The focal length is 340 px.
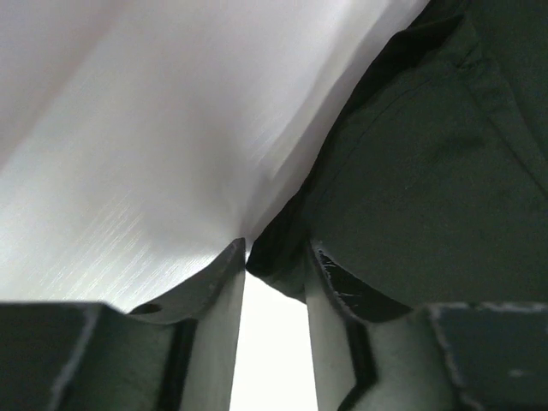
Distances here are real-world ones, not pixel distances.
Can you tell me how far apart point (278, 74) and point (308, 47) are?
1.6 cm

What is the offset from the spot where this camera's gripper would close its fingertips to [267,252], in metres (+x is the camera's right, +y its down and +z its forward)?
(0.000, 0.003, 0.005)

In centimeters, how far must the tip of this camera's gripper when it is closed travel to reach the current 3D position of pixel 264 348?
5.6

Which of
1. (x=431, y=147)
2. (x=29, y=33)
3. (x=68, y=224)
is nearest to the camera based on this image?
(x=29, y=33)

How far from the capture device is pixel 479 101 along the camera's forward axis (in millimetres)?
166

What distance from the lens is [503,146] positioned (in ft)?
0.57

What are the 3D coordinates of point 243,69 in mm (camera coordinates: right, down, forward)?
(-11, -54, 126)

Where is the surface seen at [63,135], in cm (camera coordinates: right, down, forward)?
(-7.7, -2.7, 12.0)

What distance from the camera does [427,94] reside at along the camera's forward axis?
15.8 cm

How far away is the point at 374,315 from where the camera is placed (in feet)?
0.23

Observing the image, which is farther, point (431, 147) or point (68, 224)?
point (431, 147)

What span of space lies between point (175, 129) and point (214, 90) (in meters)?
0.02

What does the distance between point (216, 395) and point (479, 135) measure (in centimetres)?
17.4

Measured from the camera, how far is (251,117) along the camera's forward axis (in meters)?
0.13

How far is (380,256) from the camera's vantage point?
172 millimetres

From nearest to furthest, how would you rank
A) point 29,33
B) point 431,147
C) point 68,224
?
point 29,33 < point 68,224 < point 431,147

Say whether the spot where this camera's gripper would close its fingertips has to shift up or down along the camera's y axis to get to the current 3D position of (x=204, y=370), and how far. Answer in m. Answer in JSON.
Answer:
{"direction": "down", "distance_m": 0.019}

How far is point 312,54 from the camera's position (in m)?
0.13

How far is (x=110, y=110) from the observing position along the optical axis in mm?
121

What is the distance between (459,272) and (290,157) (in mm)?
127

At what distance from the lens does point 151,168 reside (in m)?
0.13

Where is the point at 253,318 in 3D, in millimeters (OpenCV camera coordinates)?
(-9, 53, 160)

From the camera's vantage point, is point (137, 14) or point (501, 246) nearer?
point (137, 14)

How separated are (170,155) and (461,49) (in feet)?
0.47

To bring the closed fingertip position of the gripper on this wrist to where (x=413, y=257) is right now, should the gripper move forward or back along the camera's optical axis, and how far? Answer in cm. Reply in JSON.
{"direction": "forward", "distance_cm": 2.9}

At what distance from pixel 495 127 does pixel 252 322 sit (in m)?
0.16

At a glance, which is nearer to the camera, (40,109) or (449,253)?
(40,109)
